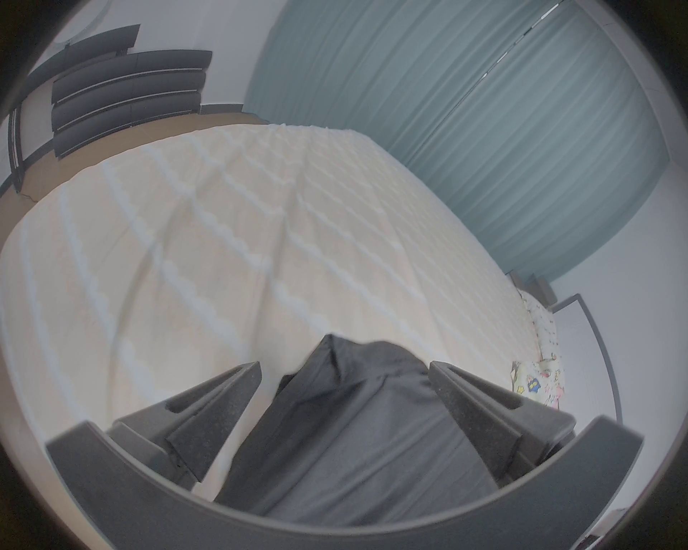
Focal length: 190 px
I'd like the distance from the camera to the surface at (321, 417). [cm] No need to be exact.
14 cm
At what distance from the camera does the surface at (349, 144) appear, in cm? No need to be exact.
64 cm
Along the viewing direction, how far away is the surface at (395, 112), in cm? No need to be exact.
101 cm
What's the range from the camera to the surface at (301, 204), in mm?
283 mm
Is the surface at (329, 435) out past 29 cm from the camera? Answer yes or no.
no
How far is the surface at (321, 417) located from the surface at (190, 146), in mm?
425 mm
